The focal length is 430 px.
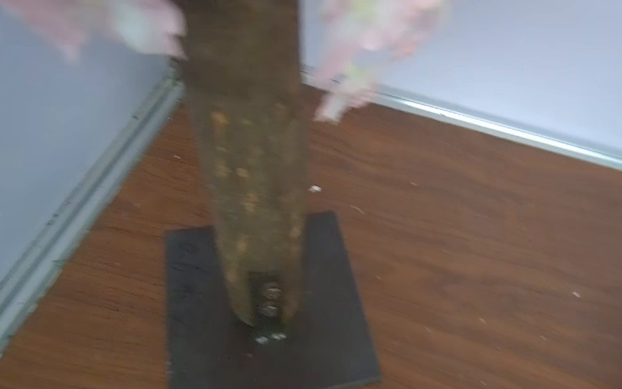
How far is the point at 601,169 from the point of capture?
454 millimetres

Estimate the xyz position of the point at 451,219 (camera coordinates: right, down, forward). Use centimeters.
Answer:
(13.2, 2.4, 39.5)

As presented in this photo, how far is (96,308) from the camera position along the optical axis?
0.32 meters

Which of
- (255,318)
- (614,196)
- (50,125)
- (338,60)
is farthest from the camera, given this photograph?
(614,196)

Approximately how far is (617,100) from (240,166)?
1.449ft

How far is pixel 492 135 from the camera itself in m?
0.47

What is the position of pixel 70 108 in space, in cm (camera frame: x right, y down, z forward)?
(-19.5, -6.3, 36.7)

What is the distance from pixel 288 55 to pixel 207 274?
8.61 inches

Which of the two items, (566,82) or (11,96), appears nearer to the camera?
(11,96)

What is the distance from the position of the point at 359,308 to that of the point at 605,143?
35.9 centimetres

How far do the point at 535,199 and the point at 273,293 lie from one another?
0.971 ft

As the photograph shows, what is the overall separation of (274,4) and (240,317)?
8.55 inches

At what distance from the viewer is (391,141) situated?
455 mm

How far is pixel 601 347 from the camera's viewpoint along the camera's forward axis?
1.057 feet

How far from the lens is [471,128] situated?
48.1 centimetres

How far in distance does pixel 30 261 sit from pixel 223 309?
157 millimetres

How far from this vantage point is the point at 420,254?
367 millimetres

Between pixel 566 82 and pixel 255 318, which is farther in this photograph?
pixel 566 82

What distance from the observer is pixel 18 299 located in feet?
1.05

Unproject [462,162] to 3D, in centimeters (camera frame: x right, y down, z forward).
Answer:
(15.9, -2.9, 44.4)

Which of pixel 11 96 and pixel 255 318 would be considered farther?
pixel 11 96

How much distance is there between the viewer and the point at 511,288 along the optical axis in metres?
0.35

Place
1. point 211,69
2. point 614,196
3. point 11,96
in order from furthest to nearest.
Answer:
point 614,196, point 11,96, point 211,69
